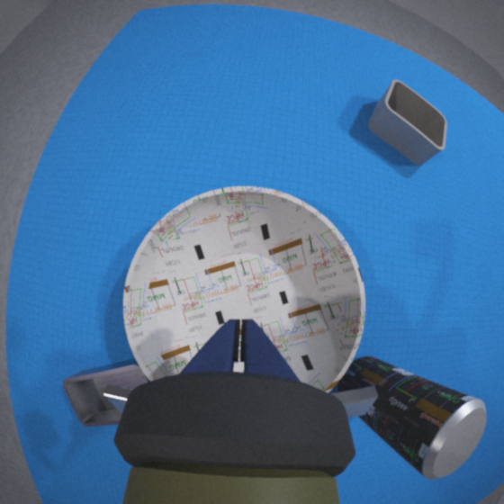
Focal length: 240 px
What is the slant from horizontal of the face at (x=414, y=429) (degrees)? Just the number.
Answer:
90
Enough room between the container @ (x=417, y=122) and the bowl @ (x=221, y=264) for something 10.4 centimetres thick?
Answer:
yes
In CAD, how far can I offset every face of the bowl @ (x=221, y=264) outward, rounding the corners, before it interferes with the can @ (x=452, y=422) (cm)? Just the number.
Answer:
2.2
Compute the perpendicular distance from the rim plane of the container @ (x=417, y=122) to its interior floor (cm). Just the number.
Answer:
4.0
